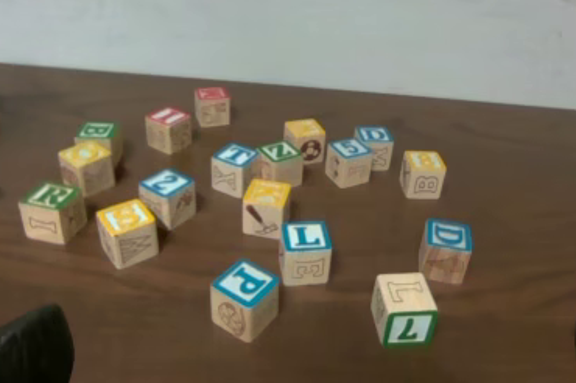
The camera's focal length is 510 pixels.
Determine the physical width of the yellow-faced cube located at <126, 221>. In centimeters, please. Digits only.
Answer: 3.4
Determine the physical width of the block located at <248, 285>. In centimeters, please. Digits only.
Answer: 4.2
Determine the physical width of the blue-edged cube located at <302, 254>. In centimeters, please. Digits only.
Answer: 3.3
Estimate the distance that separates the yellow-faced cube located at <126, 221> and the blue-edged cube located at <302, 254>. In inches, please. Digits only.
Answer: 4.6
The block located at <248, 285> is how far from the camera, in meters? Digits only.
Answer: 0.286
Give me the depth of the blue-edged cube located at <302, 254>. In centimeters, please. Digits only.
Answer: 31.9
